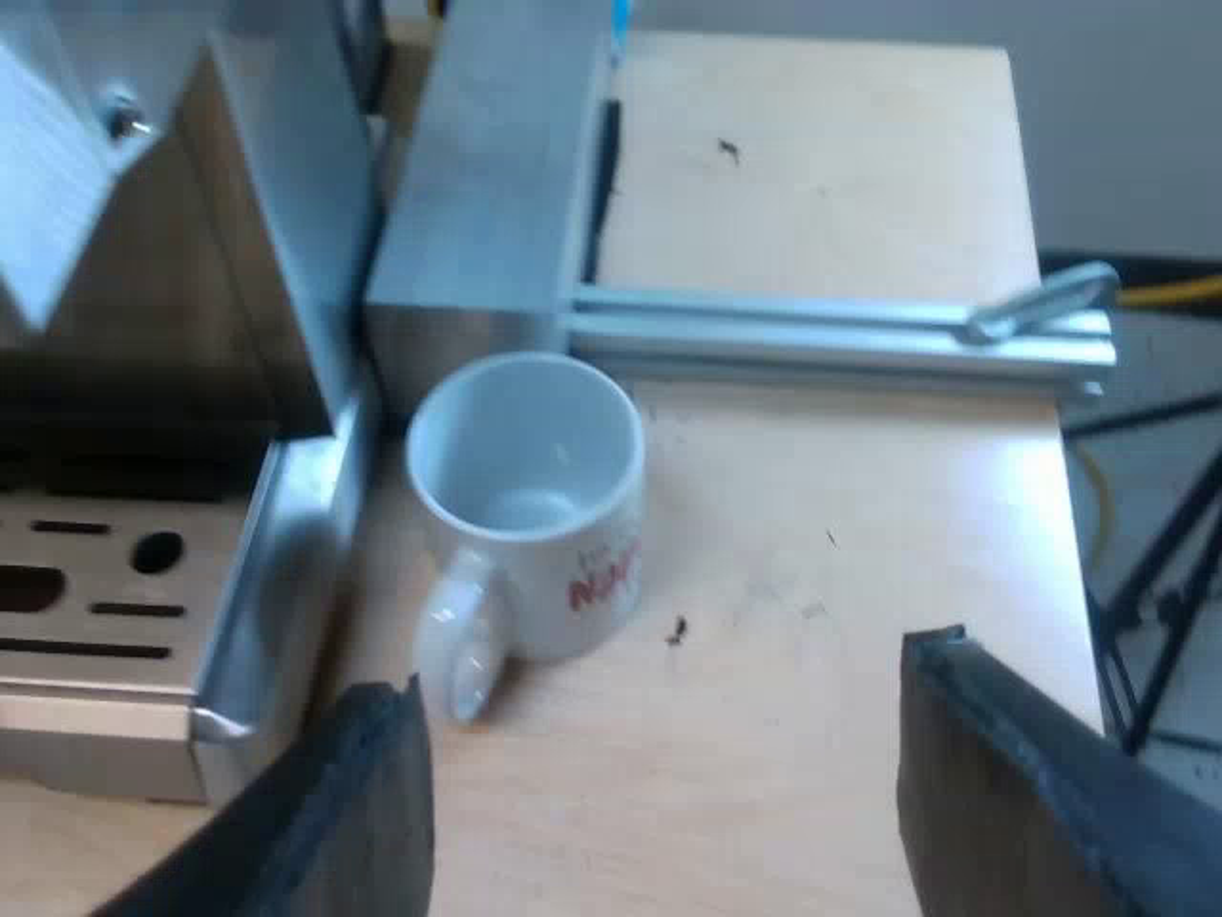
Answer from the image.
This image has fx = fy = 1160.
In this image, is the white mug narrower than 3.6 centimetres? (Y/N) -> N
How long is the white mug please? [centimetres] Just the number. -> 11.7
distance camera the handle at (464, 621)
[centimetres] Just the number. -> 37.7
